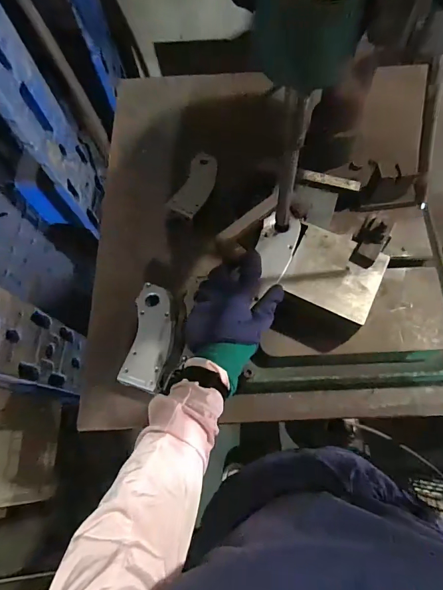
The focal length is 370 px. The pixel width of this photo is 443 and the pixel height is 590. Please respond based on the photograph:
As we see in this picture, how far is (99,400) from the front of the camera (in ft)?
2.108

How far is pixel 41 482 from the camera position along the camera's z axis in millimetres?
1117

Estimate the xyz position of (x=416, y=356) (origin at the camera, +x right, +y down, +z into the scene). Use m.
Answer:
(0.305, 0.096, 0.561)

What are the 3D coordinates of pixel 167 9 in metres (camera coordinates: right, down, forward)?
(-0.170, -0.923, 1.209)

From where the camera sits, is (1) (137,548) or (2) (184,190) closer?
(1) (137,548)

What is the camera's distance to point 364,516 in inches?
10.89

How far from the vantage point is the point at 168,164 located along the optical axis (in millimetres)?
795

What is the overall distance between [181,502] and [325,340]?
31.7 centimetres

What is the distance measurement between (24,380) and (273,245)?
0.550 metres

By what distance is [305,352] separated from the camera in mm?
566

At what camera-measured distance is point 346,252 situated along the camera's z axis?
53.1 centimetres

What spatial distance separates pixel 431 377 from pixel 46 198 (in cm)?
93.7

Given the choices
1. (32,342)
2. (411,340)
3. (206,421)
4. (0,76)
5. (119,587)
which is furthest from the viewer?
(32,342)

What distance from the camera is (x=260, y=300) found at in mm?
505

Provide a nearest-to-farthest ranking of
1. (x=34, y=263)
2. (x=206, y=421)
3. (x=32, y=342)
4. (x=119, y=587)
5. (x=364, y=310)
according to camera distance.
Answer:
(x=119, y=587) < (x=206, y=421) < (x=364, y=310) < (x=32, y=342) < (x=34, y=263)

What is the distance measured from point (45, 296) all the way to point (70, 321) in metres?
0.126

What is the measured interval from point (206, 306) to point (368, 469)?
0.882 ft

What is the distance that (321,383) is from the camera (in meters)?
0.573

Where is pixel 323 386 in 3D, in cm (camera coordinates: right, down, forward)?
(16.3, 14.3, 57.5)

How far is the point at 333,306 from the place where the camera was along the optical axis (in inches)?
19.86

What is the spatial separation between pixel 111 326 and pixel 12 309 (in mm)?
180

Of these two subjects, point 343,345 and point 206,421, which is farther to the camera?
point 343,345

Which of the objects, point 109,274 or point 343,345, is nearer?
point 343,345
